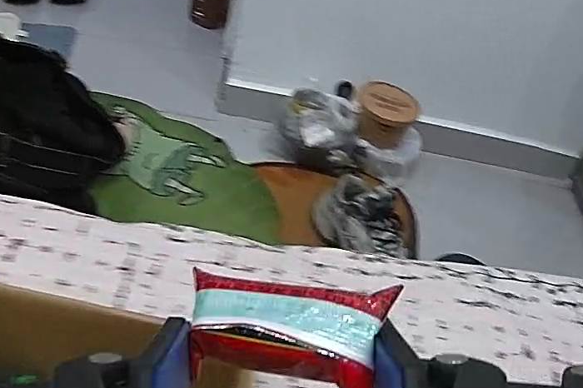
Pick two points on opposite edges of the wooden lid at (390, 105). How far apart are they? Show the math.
True size ≈ 13.4 cm
Edge pixels: (363, 86), (413, 122)
Apparent size = √((413 − 363)² + (122 − 86)²) = 62 px
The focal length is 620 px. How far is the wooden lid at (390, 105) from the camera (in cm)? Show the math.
Depth = focal length × true size ÷ apparent size = 620 × 13.4 ÷ 62 = 134.0 cm
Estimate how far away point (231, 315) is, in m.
0.136
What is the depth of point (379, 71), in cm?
138.3
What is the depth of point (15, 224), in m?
0.416
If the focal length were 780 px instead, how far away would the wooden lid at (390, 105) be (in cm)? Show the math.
Depth = focal length × true size ÷ apparent size = 780 × 13.4 ÷ 62 = 168.6 cm
